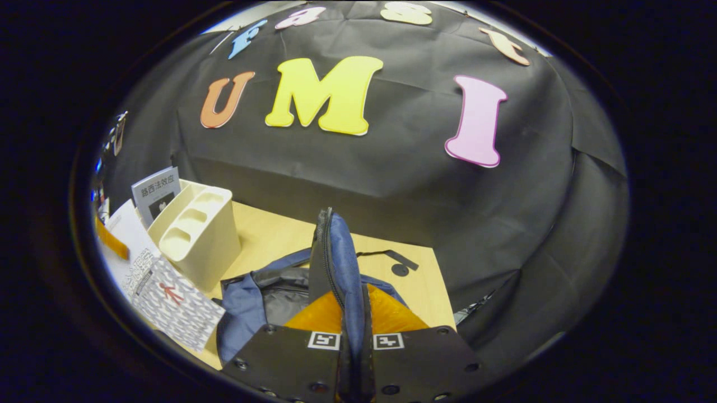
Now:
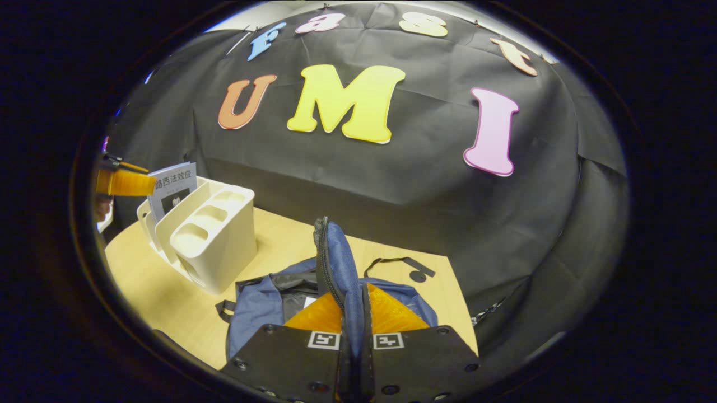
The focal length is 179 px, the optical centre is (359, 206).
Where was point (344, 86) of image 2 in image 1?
[320, 78]
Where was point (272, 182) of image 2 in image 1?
[254, 178]
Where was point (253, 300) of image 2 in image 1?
[237, 297]
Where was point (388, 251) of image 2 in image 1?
[370, 244]
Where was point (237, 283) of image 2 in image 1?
[222, 281]
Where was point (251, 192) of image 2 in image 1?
[229, 193]
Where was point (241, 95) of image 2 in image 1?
[221, 93]
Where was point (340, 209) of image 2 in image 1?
[320, 203]
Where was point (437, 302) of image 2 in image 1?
[419, 297]
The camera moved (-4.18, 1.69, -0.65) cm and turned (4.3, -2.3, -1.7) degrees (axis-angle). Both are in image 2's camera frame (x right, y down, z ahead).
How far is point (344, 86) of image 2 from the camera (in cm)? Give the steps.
Same point in image 1: (320, 78)
Lens distortion: too large to triangulate
Depth by eye ≈ 44.5 cm
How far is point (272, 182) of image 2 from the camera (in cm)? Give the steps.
Same point in image 1: (254, 178)
Lens distortion: too large to triangulate
Depth by eye ≈ 59.9 cm
